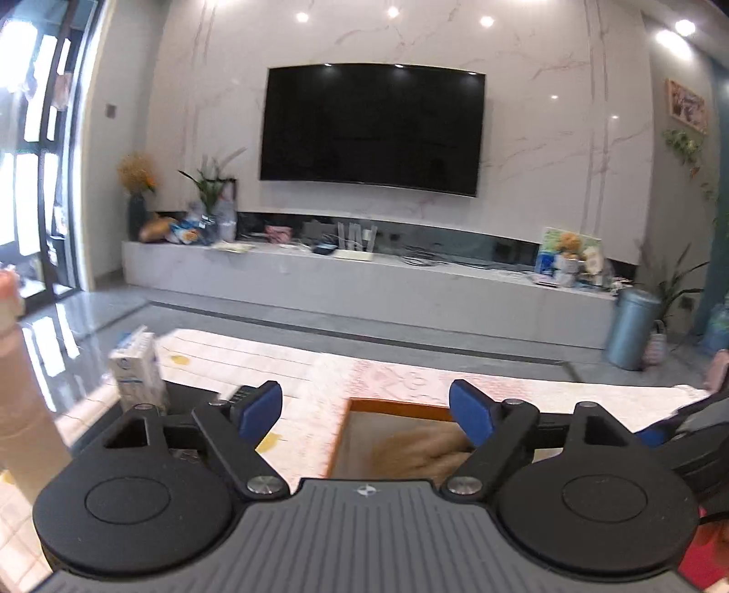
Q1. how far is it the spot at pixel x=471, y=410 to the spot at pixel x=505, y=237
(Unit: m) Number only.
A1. 1.86

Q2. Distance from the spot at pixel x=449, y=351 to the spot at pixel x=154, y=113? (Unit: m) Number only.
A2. 2.49

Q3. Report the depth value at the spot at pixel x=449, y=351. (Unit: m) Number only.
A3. 1.52

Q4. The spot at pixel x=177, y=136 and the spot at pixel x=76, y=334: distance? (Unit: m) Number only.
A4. 1.42

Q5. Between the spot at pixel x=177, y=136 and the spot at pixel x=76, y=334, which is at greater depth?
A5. spot at pixel x=177, y=136

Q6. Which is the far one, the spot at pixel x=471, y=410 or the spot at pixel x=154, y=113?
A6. spot at pixel x=154, y=113

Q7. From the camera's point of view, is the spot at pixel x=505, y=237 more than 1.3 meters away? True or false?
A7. true

